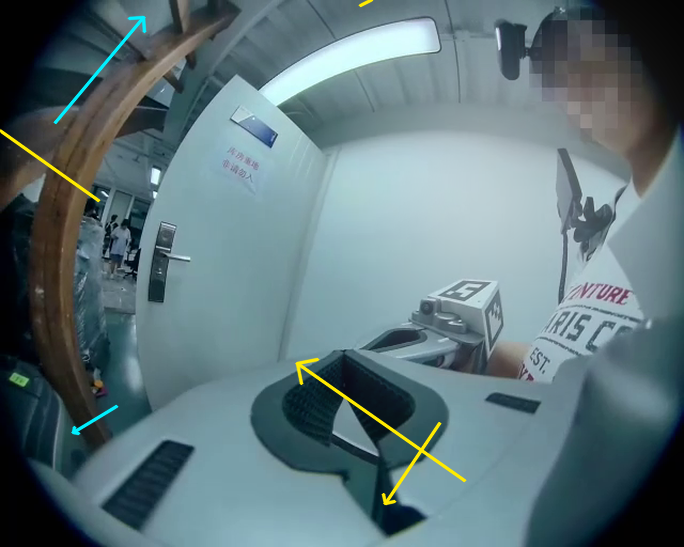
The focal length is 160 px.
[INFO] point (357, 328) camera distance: 89cm
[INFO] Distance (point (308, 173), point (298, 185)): 14cm
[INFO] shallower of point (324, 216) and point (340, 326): point (340, 326)
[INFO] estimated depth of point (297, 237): 107cm
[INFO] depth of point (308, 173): 104cm
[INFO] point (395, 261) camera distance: 85cm
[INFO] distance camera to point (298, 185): 100cm
